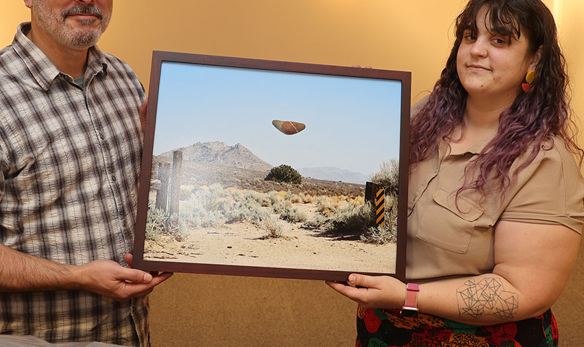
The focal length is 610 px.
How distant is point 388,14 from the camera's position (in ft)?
18.2

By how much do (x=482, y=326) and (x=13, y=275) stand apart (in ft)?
3.43

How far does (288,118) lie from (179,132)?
244 millimetres

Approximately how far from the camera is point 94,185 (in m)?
1.40

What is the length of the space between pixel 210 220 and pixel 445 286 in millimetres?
527

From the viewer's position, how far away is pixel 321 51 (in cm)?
548

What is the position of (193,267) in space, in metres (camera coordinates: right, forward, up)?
(-0.21, 1.30, -0.20)

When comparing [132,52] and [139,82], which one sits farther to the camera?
[132,52]

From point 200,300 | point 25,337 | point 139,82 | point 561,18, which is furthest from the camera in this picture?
point 561,18

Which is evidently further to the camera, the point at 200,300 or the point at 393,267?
the point at 200,300

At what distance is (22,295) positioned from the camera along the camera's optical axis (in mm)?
1399

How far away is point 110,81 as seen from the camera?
156 cm

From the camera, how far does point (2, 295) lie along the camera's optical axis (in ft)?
4.58

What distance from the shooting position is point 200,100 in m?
1.34

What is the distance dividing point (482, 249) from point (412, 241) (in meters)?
0.16

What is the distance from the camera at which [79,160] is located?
4.52ft

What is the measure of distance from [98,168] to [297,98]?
19.4 inches

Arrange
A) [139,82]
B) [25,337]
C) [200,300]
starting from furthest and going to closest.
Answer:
[200,300]
[139,82]
[25,337]

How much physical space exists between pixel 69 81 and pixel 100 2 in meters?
0.20

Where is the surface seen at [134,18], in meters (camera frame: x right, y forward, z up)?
(-1.36, 5.15, 1.33)

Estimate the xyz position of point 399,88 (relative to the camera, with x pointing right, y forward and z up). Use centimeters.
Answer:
(24, 137, 19)

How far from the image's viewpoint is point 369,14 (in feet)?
18.1

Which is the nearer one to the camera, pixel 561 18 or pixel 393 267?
pixel 393 267
